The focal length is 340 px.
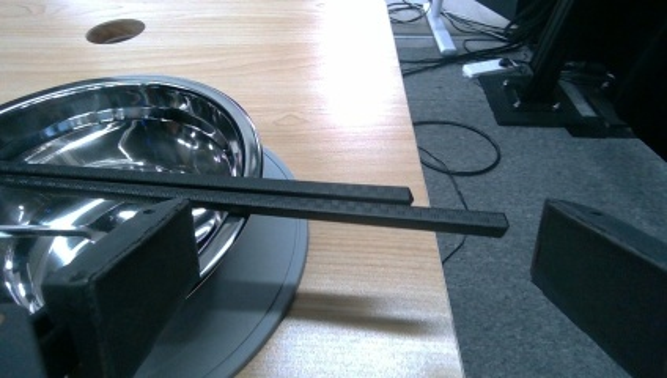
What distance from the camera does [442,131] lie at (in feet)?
3.923

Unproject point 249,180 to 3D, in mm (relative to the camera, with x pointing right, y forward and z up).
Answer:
(-27, 111, 3)

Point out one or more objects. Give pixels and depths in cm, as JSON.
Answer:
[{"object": "grey round plate", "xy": [260, 300], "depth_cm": 14.0}, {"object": "shiny steel bowl", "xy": [148, 142], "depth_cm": 17.0}]

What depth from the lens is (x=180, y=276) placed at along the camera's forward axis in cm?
7.6

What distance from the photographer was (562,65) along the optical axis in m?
1.161

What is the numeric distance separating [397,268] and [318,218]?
0.208ft

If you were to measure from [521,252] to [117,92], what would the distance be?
37.96 inches

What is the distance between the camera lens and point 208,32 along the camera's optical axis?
30.5 centimetres

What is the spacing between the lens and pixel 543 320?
0.777 m

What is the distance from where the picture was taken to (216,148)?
159 mm

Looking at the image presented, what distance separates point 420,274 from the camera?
15.1 centimetres

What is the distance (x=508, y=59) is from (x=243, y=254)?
5.239 ft

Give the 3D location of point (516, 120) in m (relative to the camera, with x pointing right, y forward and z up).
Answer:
(0.649, 1.202, 0.240)

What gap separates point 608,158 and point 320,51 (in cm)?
122.8

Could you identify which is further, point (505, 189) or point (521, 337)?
point (505, 189)

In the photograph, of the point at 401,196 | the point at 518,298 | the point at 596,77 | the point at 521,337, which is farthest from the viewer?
the point at 596,77

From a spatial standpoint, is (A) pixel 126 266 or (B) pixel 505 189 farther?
(B) pixel 505 189

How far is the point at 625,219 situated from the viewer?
95.0 cm
